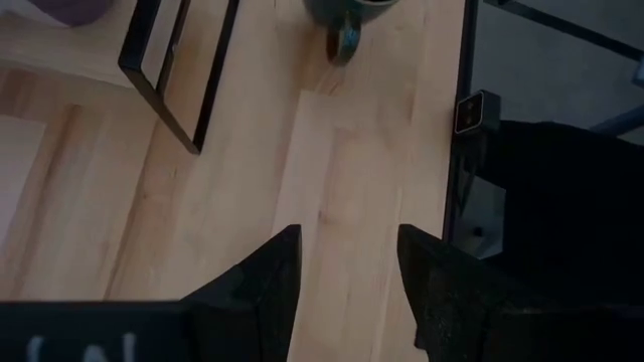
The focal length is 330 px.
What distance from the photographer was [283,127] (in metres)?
0.36

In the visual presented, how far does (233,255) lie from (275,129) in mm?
143

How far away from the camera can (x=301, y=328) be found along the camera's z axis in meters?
0.34

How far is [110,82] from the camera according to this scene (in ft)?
0.62

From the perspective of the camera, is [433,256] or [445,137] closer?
[433,256]

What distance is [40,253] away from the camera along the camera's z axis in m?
0.29

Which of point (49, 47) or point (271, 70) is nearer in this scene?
point (49, 47)

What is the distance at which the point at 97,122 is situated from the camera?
12.61 inches

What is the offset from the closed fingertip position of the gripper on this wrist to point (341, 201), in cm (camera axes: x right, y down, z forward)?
(0.9, 0.0, 25.8)

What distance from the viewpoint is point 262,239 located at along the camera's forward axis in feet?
1.12

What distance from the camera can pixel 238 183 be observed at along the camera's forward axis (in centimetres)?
34.4

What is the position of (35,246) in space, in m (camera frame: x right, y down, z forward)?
(-0.263, 0.057, 0.294)

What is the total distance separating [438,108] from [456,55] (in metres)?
0.08

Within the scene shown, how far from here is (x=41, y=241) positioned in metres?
0.29

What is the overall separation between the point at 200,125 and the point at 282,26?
0.15 meters

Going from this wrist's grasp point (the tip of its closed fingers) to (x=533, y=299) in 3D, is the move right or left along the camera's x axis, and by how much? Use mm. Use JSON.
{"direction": "right", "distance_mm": 29}

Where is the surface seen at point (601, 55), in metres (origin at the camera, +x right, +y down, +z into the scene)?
(1.507, -0.701, 1.756)

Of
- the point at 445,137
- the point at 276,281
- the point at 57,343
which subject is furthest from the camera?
the point at 445,137

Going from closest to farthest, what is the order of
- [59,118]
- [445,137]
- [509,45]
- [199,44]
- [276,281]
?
[276,281], [59,118], [199,44], [445,137], [509,45]

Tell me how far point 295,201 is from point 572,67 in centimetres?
198.7

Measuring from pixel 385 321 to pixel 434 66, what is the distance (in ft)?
1.05

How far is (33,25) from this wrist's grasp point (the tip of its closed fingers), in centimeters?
22.1

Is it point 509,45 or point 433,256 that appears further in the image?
point 509,45

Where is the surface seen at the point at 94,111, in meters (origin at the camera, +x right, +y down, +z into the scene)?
(-0.229, -0.073, 0.321)

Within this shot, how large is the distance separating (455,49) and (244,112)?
294 millimetres

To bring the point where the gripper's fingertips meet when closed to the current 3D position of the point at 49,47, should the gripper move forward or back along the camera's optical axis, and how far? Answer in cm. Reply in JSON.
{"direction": "forward", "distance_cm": 7.5}

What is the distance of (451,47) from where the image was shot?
0.43 meters
